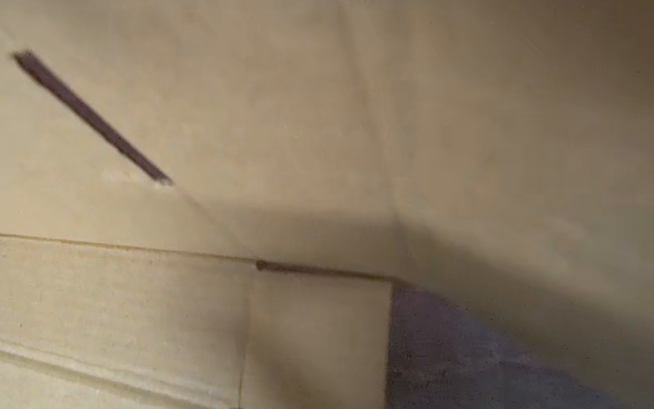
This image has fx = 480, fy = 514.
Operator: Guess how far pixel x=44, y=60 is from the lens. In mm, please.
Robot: 56 millimeters
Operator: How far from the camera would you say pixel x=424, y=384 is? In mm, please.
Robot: 136 millimeters
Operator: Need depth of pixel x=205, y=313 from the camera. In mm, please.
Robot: 144 millimeters
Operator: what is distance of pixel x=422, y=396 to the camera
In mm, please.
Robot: 135 millimeters
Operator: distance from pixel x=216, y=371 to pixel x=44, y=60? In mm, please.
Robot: 105 millimeters
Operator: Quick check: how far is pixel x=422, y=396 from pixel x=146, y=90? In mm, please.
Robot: 107 millimeters
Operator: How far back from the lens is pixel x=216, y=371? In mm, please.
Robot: 140 millimeters
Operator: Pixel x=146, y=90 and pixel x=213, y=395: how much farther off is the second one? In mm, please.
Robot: 78 millimeters
